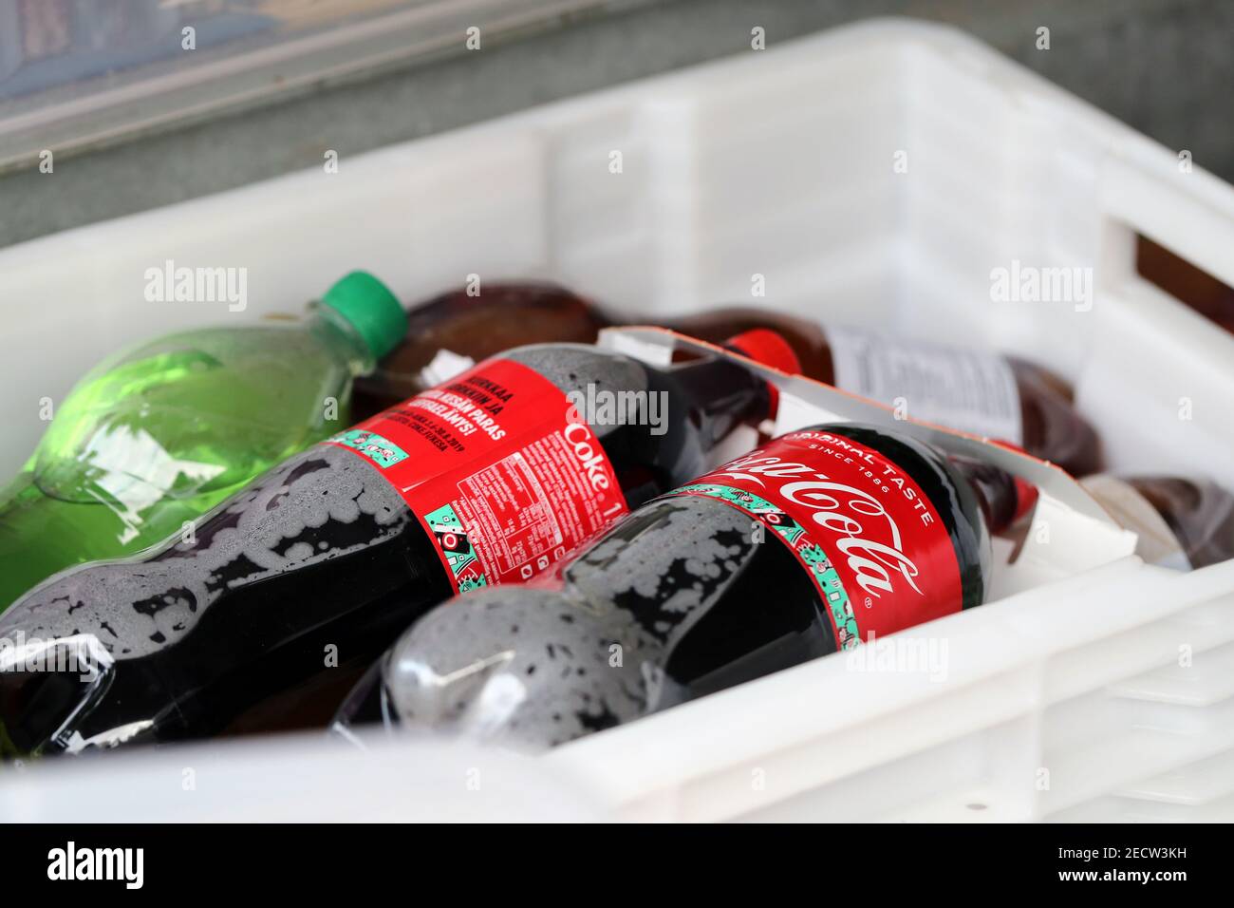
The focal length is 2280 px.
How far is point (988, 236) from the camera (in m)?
0.96
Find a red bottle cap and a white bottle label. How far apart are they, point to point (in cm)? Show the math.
Red bottle cap: pixel (766, 354), depth ~ 79.9 cm
White bottle label: pixel (930, 381), depth ~ 88.0 cm
Difference across the image ~ 6.9 cm
Depth difference = 88.0 - 79.9 = 8.1 cm
Total distance = sqrt(difference across the image**2 + depth difference**2) = sqrt(6.9**2 + 8.1**2) = 10.6 cm
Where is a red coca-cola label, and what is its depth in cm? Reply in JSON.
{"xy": [495, 471], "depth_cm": 70.6}
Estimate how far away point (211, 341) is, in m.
0.82
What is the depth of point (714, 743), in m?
0.62
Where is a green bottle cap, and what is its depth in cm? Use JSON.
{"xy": [369, 311], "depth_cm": 83.4}
